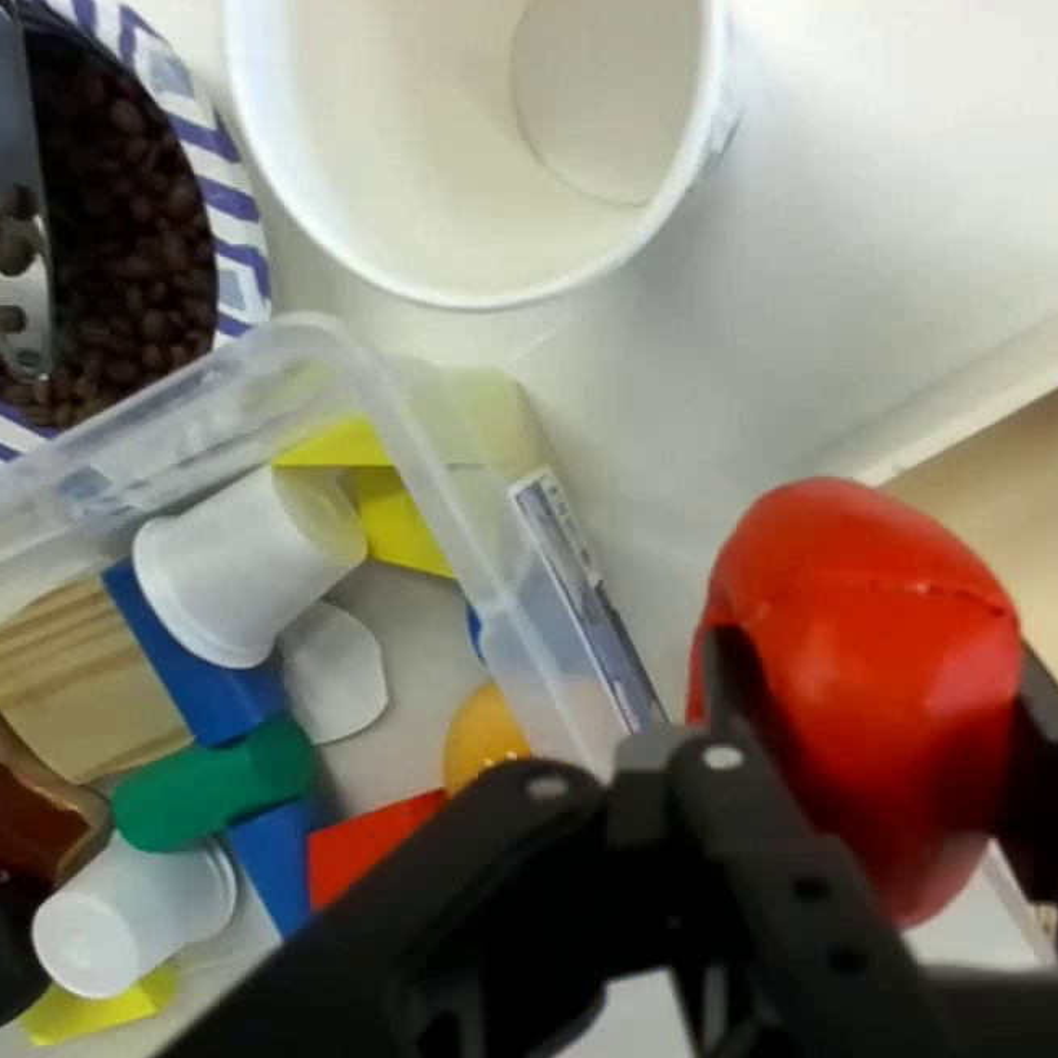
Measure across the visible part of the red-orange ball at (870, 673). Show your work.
True size: about 5.4 cm
Endpoints: (731, 536), (1004, 805)
Size in the image = sqrt((1004 - 731)^2 + (805 - 536)^2) = 383 px
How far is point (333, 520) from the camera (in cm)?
32.8
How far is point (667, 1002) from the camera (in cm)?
38.2
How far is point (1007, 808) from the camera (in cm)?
14.5
